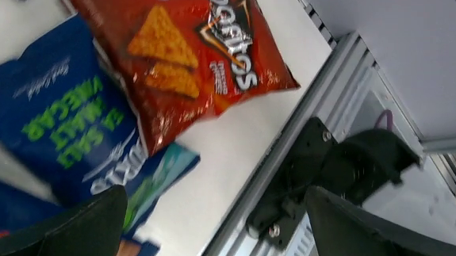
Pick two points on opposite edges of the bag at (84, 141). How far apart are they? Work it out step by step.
Actual size ≈ 17.8 cm
Endpoints: (14, 60), (147, 215)
Size in pixels = √((147 - 14)² + (215 - 60)²) = 204 px
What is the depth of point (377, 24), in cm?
52.8
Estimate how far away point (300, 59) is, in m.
0.47
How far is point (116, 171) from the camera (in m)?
0.27
